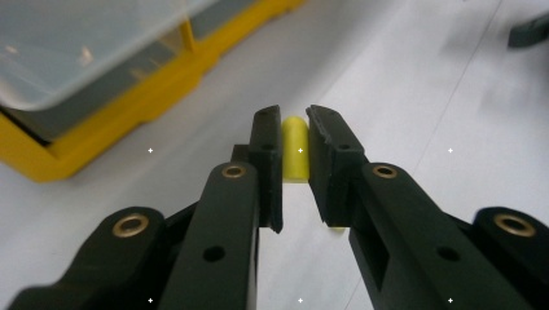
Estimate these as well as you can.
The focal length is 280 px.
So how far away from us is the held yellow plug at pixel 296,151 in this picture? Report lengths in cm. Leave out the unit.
11.2
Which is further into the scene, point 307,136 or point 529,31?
point 529,31
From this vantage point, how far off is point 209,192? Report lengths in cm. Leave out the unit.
7.2
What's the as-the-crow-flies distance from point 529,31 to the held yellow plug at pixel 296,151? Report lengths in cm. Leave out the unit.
21.8
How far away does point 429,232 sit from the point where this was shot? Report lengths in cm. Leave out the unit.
5.8
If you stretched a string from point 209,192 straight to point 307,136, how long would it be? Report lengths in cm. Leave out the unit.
5.8
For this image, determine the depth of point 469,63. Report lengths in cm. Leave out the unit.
27.4
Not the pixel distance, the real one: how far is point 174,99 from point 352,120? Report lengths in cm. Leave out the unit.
14.3
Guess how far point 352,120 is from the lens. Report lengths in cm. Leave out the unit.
22.6
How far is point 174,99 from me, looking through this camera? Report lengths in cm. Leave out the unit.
21.8
